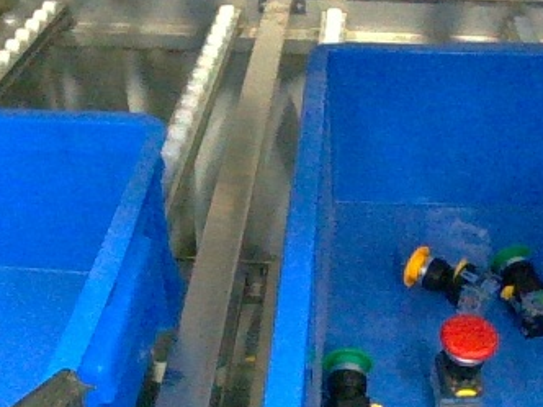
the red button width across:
41mm
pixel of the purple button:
not in the image
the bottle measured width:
no bottle visible
